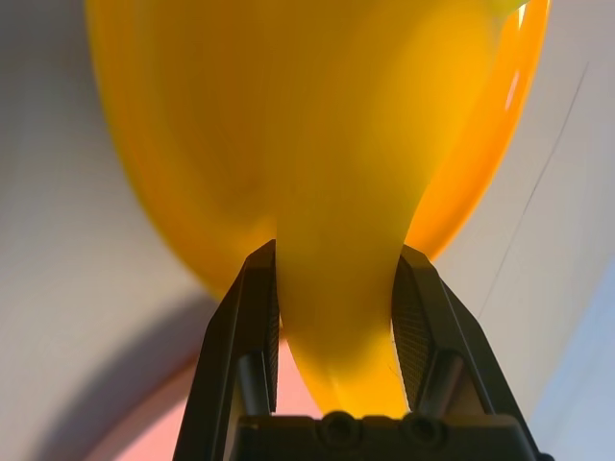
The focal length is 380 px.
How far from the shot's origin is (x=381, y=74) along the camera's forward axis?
8.1 cm

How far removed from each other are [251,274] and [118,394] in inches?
3.17

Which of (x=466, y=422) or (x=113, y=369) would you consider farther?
(x=113, y=369)

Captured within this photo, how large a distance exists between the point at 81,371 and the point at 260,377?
0.258 ft

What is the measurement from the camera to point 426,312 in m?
0.088

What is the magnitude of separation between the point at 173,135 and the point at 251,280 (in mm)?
46

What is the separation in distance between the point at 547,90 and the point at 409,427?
27.8cm

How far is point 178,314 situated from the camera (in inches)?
5.52

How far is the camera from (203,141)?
4.31 inches

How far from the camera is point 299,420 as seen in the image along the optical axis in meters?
0.063

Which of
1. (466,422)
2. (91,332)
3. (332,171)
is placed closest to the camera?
(466,422)

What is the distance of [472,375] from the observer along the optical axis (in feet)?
0.245

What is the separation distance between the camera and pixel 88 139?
0.102 m

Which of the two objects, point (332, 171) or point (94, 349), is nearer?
point (332, 171)

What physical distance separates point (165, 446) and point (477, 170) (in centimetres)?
19.6

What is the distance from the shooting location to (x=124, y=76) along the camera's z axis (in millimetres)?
99

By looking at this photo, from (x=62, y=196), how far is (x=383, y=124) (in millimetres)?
88

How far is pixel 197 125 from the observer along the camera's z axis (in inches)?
4.20

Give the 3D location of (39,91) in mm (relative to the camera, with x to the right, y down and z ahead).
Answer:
(-65, -34, 92)

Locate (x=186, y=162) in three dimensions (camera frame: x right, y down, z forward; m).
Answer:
(-0.033, -0.019, 0.109)

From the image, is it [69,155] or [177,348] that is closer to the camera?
[69,155]

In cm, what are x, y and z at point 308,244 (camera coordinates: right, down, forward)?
(0.2, 0.4, 9.7)

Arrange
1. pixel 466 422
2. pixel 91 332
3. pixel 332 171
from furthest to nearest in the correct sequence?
pixel 91 332
pixel 332 171
pixel 466 422
